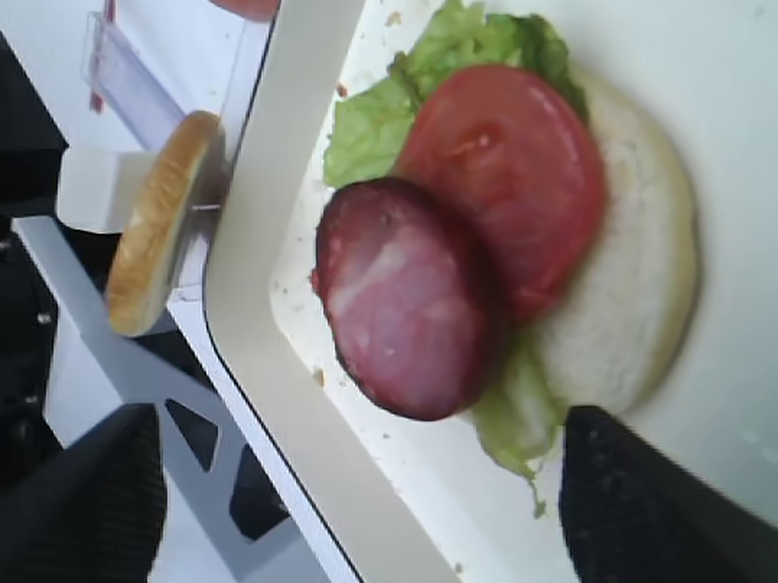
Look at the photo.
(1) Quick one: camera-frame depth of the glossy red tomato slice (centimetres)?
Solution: Roughly 15 cm
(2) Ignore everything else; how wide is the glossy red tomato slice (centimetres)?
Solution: Roughly 3 cm
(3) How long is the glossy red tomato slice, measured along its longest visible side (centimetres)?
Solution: Roughly 5 cm
